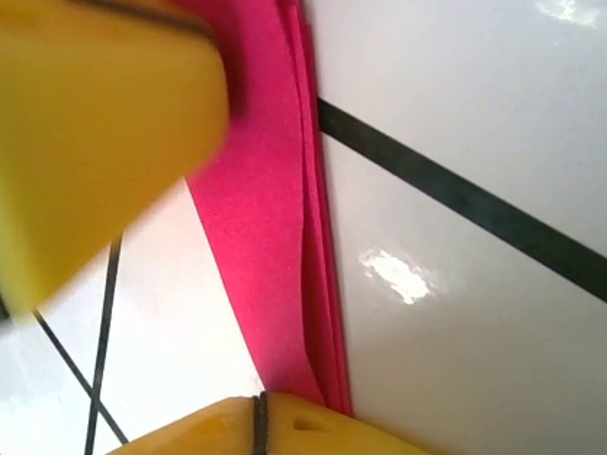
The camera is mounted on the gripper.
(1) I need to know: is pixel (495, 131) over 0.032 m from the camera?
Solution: yes
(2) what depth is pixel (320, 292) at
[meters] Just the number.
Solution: 0.083
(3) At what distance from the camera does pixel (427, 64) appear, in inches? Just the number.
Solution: 2.6
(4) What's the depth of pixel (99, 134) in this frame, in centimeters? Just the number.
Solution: 6.4
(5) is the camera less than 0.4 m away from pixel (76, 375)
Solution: yes
